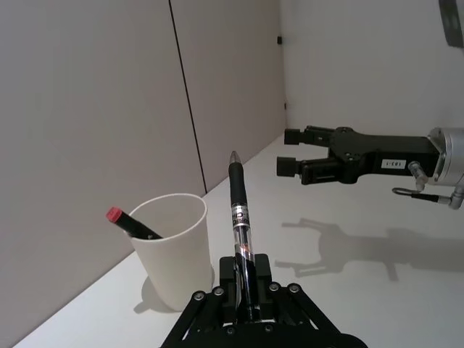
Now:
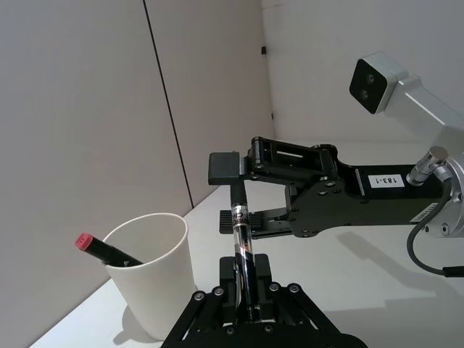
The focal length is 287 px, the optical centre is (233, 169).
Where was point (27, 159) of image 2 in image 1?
[58, 138]
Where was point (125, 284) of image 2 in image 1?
[146, 256]
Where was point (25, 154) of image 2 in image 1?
[57, 134]
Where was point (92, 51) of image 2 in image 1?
[118, 38]
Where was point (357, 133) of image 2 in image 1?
[370, 125]
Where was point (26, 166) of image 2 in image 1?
[57, 145]
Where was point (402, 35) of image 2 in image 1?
[420, 28]
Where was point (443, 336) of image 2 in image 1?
[442, 316]
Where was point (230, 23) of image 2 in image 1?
[248, 12]
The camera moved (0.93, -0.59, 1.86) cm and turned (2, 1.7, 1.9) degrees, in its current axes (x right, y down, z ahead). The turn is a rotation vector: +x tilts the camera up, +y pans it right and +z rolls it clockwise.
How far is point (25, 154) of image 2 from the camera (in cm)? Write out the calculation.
Same point in image 1: (57, 134)
Lens distortion: small
With the camera's turn undone = (57, 134) rotated by (-2, -1.7, -1.9) degrees = (45, 150)
Shift in x = 45 - 25 = 20 px
Pixels from centre = 45 - 233 = -188 px
Depth = (focal length * move right - pixels from centre * move ahead) / shift = (287 * 0.93 - (-188) * 1.86) / 20 = (266.91 - (-349.68)) / 20 = 616.59 / 20 = 30.8 cm
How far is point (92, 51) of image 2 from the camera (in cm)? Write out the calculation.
Same point in image 1: (118, 38)
Lens distortion: small
With the camera's turn undone = (118, 38) rotated by (-2, -1.7, -1.9) degrees = (106, 52)
Shift in x = 106 - 92 = 14 px
Pixels from centre = 106 - 233 = -127 px
Depth = (focal length * move right - pixels from centre * move ahead) / shift = (287 * 0.93 - (-127) * 1.86) / 14 = (266.91 - (-236.22)) / 14 = 503.13 / 14 = 35.9 cm
